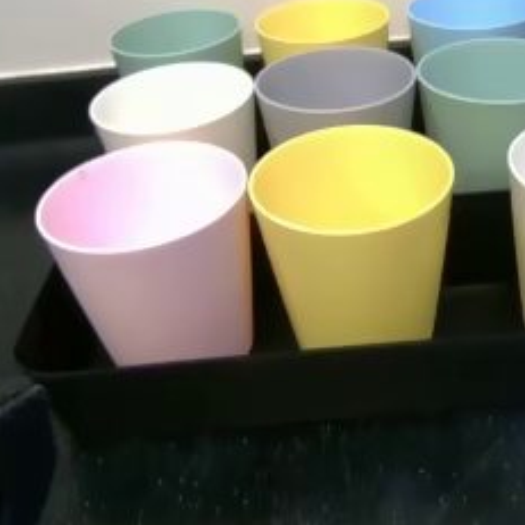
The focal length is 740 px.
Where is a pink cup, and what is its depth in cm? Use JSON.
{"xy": [144, 210], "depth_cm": 32.0}
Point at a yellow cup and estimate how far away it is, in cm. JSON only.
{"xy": [351, 185], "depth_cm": 32.8}
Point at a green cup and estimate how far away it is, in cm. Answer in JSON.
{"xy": [498, 82], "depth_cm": 41.8}
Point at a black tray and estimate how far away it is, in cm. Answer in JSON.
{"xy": [487, 364], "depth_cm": 28.8}
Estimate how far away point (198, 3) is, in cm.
51.2
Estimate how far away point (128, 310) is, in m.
0.27
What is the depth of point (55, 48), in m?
0.53
